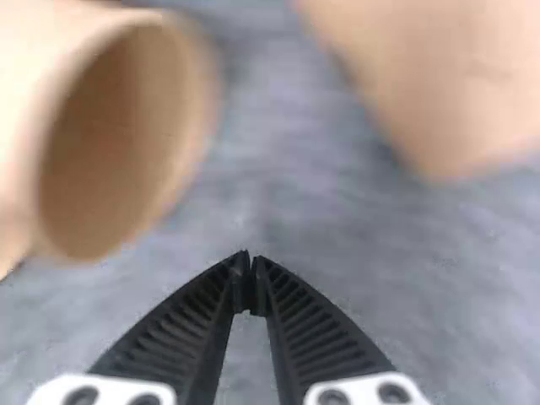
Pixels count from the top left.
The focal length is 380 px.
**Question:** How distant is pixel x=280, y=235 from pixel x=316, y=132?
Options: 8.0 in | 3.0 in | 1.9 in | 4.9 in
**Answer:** 1.9 in

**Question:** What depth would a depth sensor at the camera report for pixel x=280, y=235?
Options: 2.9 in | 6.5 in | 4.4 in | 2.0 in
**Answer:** 6.5 in

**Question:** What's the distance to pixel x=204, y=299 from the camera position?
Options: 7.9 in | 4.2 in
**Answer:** 4.2 in

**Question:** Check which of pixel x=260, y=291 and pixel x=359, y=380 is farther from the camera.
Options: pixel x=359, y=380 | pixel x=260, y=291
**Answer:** pixel x=260, y=291

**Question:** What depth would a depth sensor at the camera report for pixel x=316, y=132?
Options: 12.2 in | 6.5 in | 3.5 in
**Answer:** 6.5 in

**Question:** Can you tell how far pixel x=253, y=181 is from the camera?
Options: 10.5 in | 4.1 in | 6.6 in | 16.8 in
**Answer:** 6.6 in

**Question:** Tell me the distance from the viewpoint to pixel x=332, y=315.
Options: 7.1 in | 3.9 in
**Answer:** 3.9 in

